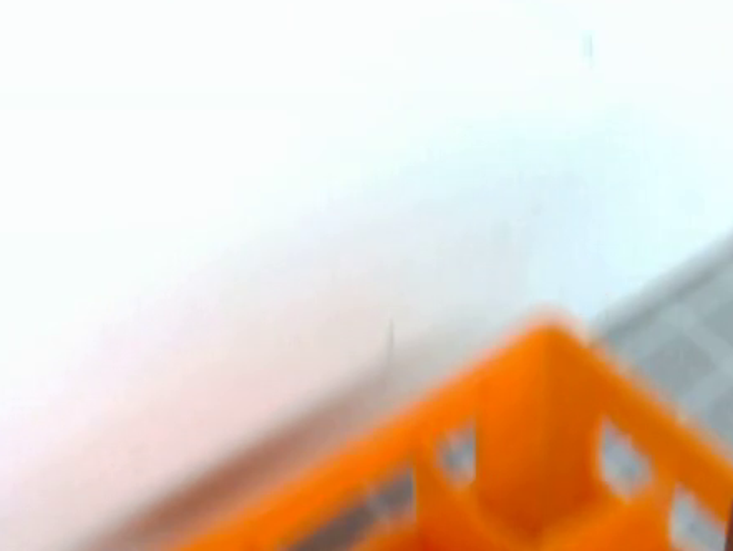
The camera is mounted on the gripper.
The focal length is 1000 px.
Q1. depth from camera for the spot at column 689, row 405
(Unit: cm) Return JSON.
A1. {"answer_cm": 51.9}

Q2. Give me the depth of the spot at column 62, row 261. (Unit: cm) Return JSON.
A2. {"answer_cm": 36.1}

Q3. Determine the distance from the spot at column 62, row 261 to the spot at column 226, row 166. (Unit: cm) Return JSON.
A3. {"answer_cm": 6.7}

Q4. What's the range from the camera to the spot at column 226, row 166? (Unit: cm) Return JSON.
A4. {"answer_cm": 37.6}

